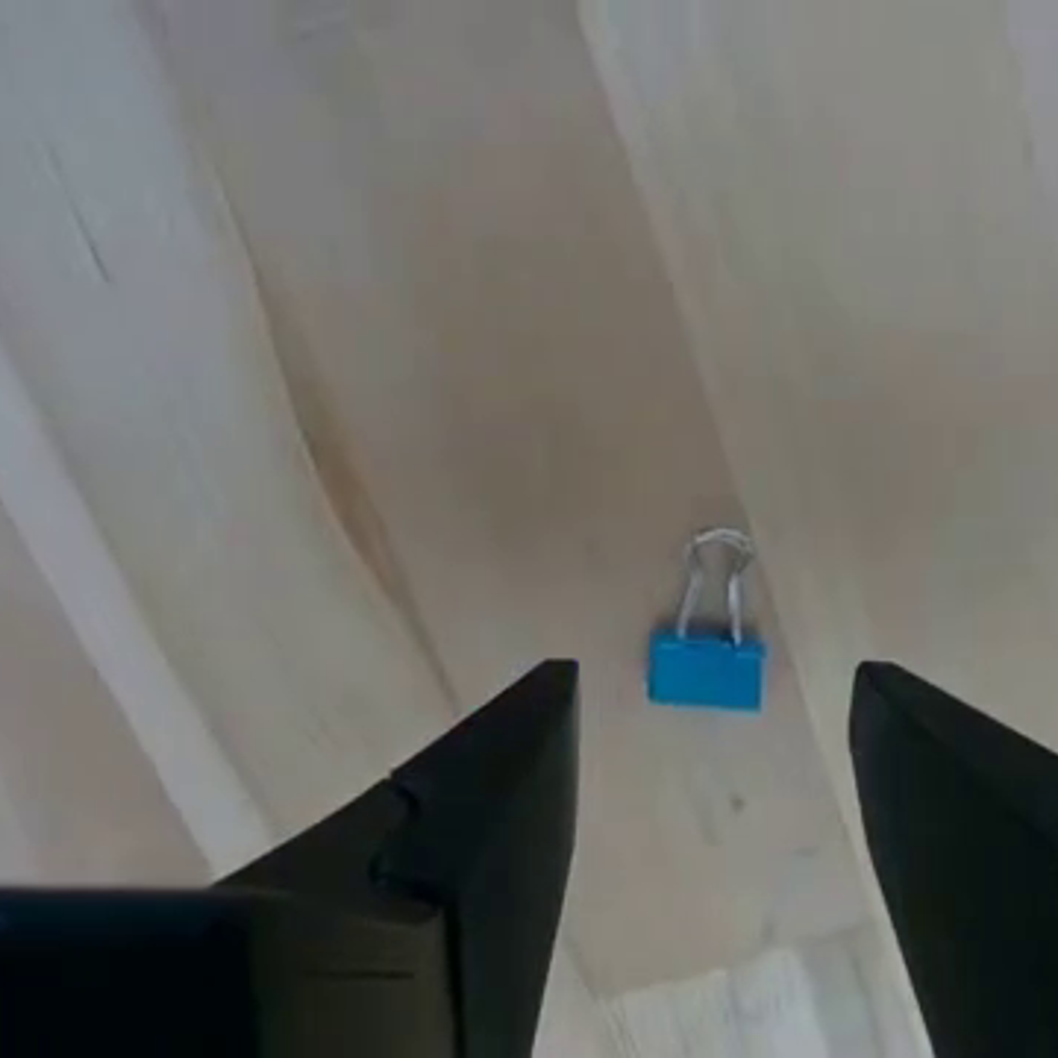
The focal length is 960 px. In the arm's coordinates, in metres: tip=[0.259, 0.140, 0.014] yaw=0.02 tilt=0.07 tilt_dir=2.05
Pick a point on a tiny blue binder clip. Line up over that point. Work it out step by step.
Tiny blue binder clip: at (706, 665)
Going straight down, the gripper lands at: (713, 622)
Error right in the picture ~ -0.001 m
Error up in the picture ~ -0.006 m
Picture right, in the arm's axes = (cos(yaw), sin(yaw)) = (cos(0.02), sin(0.02)) = (1.000, 0.020)
Picture up, in the arm's axes = (-sin(yaw), cos(yaw)) = (-0.020, 1.000)
Move = error right * picture right + error up * picture up = -0.001 * (1.000, 0.020) + (-0.006) * (-0.020, 1.000) = (-0.001, -0.006) m
New position = tip + move = (0.259, 0.140) + (-0.001, -0.006) = (0.258, 0.134) m
Distance to move = sqrt((-0.001)**2 + (-0.006)**2) = 0.006 m
Lined up before the move (within 0.02 m)? 0.006 < 0.02, so yes
